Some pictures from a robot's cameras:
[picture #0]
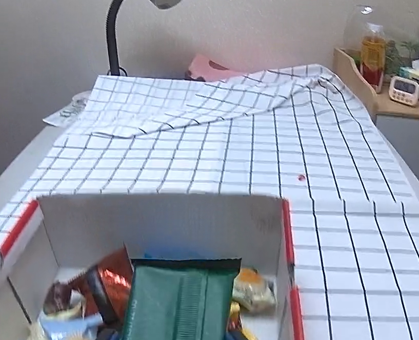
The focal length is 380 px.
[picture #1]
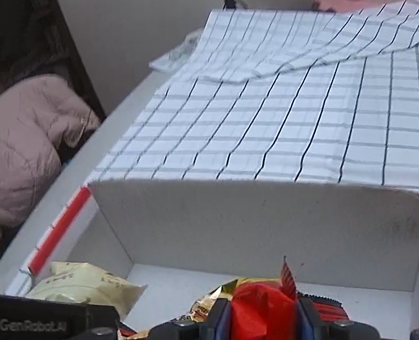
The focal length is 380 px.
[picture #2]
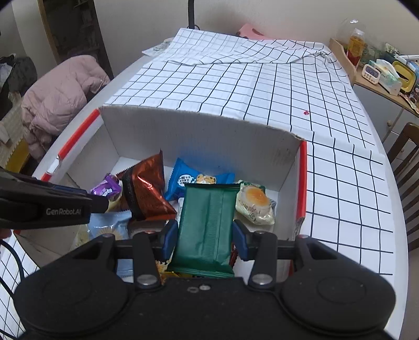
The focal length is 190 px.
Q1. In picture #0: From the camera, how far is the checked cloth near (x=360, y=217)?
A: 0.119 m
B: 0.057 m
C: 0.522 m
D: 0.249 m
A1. C

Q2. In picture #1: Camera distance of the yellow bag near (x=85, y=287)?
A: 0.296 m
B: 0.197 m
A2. B

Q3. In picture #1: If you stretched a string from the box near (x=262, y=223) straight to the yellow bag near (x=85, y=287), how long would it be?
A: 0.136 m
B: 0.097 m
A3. A

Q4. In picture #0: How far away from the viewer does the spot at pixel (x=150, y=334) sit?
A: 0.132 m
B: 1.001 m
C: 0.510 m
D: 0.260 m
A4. A

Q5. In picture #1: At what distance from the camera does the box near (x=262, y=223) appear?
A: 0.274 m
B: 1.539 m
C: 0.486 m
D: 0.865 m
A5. A

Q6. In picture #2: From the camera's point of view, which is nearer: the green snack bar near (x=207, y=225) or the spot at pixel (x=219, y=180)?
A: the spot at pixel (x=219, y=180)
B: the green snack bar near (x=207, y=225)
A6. B

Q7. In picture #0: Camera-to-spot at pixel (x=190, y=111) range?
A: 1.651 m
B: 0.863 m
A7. B

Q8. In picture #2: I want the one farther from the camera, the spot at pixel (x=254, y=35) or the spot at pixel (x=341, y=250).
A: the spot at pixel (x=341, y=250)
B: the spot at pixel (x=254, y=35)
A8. B

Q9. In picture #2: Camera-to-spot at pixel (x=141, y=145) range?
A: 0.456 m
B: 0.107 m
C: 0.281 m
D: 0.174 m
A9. C

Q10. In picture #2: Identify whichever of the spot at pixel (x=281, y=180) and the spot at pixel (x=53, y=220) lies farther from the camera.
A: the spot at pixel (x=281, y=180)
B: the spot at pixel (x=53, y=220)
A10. A

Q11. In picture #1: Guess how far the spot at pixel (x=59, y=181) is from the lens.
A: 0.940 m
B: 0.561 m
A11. B

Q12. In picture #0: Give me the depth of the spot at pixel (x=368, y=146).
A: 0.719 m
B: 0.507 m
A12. A

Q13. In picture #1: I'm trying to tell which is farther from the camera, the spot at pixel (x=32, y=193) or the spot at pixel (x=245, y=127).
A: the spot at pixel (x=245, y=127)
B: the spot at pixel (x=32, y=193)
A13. B

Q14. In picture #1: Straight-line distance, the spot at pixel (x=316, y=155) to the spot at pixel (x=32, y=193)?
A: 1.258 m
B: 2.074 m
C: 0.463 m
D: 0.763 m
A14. D

